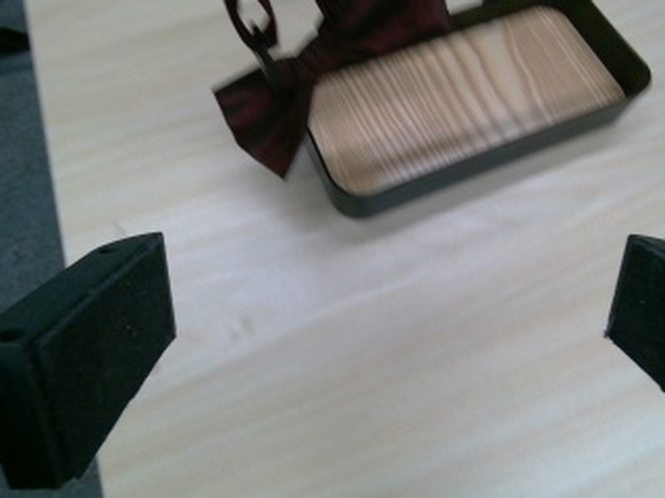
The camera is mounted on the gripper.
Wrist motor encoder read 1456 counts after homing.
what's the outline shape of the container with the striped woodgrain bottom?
Rectangular with rounded corners
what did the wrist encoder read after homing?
1456 counts
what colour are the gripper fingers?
The gripper fingers are black.
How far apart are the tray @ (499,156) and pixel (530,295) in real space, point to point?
80 mm
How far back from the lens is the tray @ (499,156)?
251 mm
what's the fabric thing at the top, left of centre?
It's a dark red bow tie.
